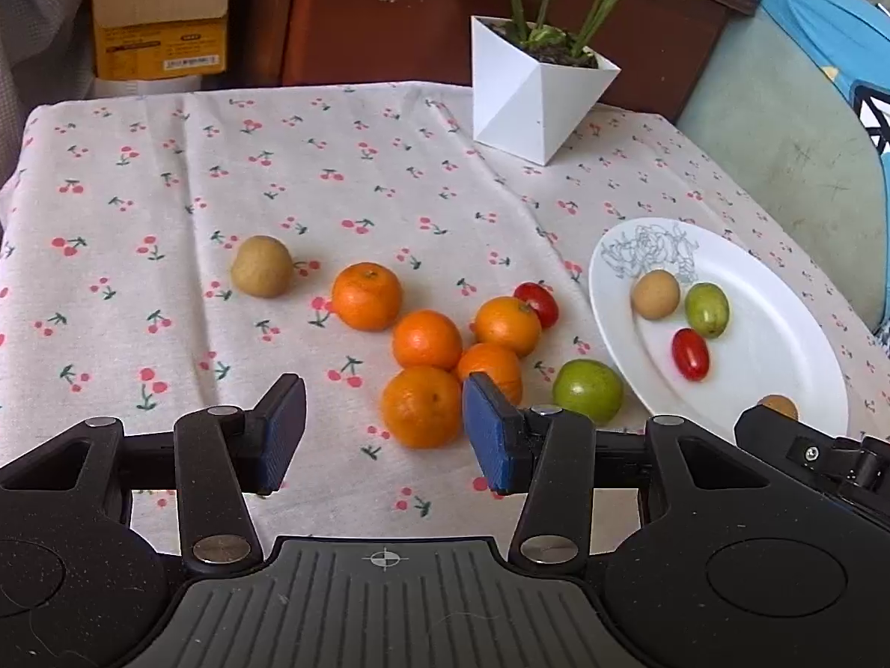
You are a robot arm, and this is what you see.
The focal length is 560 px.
Input: If a card slides sideways across the lens and the brown fruit located at (263, 266) is still visible after the cherry tomato located at (537, 302) is hidden, which side did the card come from, right or left?
Output: Right.
Input: To make the centring error on the brown fruit located at (263, 266) worse, should the camera be rotated left or right?
Output: Right.
Input: If pixel rows were numbered from the bottom of the photo upward, which of the brown fruit located at (263, 266) or the green fruit located at (589, 389) would sit on a lower-numbered row?
Output: The green fruit.
Input: To keep the part of the plate located at (775, 326) in the shot while discarding one half, right or left, which half goes?
Output: Left.
